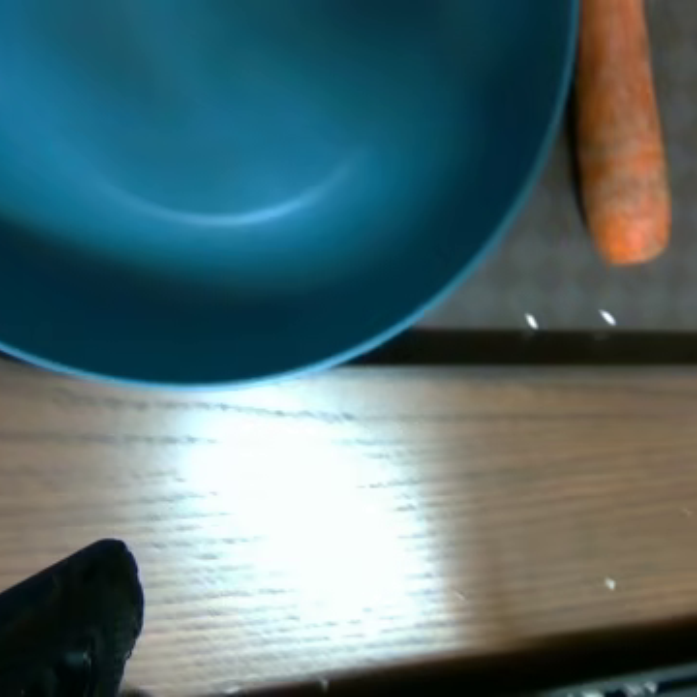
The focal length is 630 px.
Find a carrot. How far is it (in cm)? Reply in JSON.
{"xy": [624, 177], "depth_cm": 20.3}
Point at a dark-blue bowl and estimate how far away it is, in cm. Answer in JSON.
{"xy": [177, 190], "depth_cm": 20.2}
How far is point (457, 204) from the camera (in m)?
0.192
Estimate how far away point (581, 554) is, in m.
0.270
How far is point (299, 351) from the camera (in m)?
0.181
